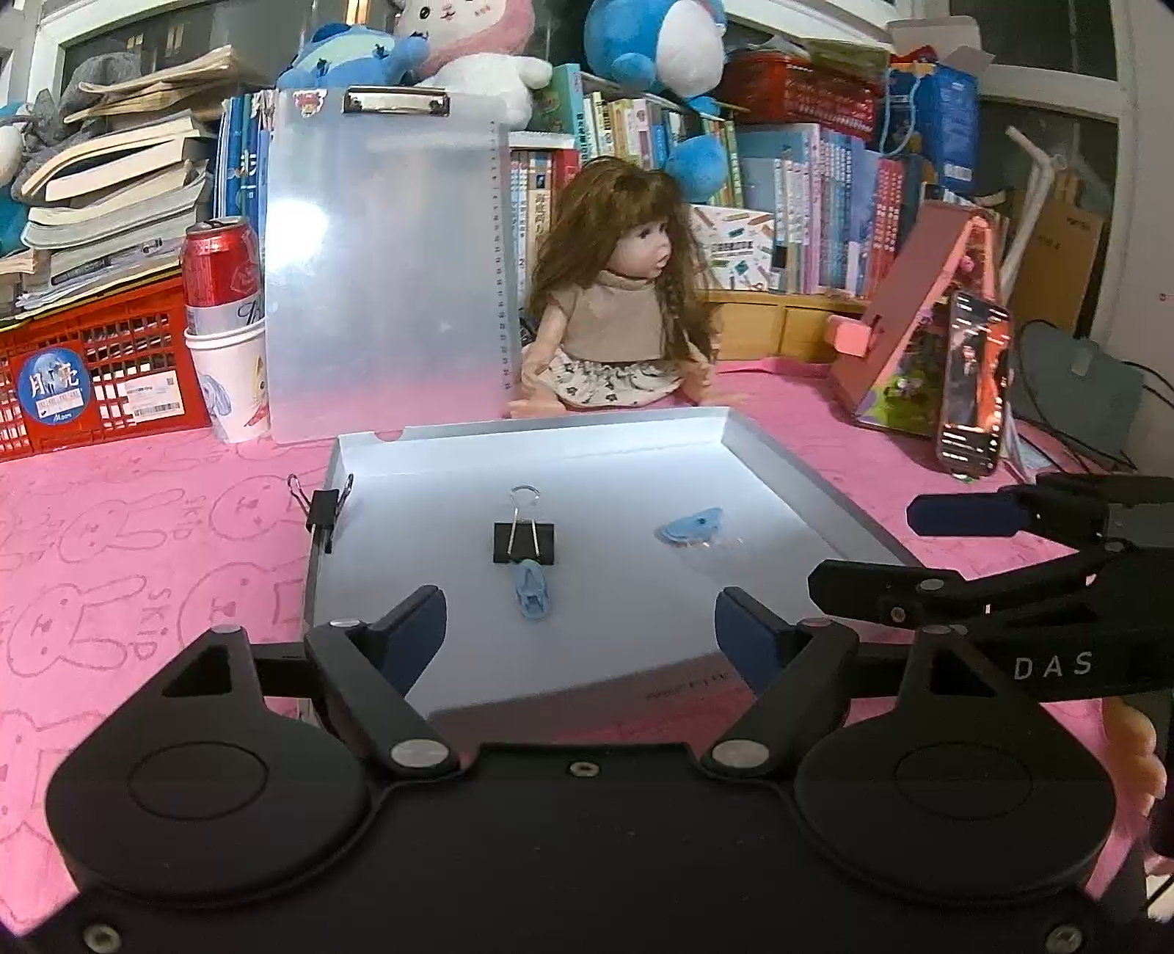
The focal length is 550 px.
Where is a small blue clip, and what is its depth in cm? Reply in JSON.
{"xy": [698, 528], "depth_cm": 31.7}
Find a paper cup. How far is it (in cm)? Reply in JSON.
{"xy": [230, 359], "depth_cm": 36.1}
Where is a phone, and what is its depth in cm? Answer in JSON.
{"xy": [976, 382], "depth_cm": 41.0}
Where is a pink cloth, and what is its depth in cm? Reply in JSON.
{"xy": [140, 544], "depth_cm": 26.5}
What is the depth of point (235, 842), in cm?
3.8
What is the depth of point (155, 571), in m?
0.248
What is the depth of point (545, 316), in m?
0.482
